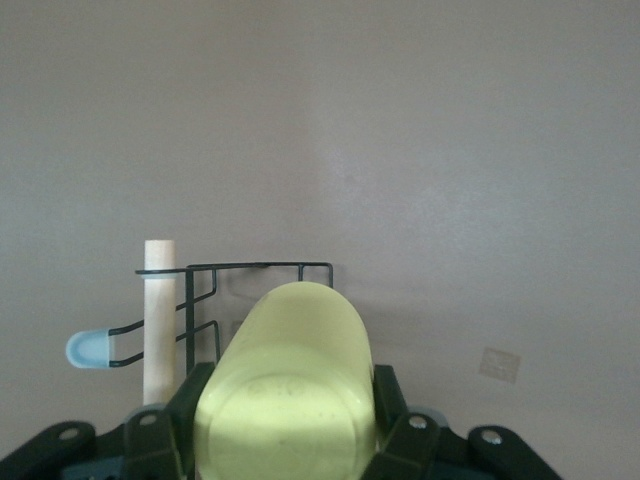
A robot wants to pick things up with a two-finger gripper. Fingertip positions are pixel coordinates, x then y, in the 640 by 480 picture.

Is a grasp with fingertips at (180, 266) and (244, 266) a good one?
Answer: Yes

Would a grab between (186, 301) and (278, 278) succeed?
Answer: No

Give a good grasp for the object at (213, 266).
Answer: [[210, 239], [210, 296]]

